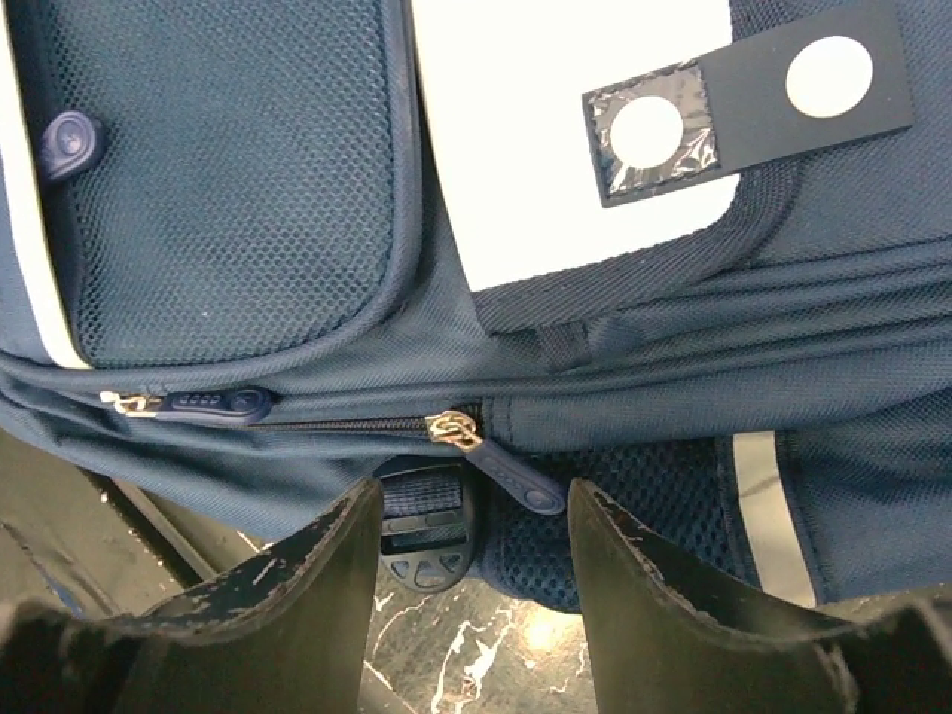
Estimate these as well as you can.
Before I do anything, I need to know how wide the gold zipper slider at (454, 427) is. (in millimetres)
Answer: 14
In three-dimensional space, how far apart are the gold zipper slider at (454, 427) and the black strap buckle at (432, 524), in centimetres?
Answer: 3.1
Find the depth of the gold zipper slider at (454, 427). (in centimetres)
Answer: 16.1
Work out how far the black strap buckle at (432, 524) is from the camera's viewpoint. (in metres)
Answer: 0.169
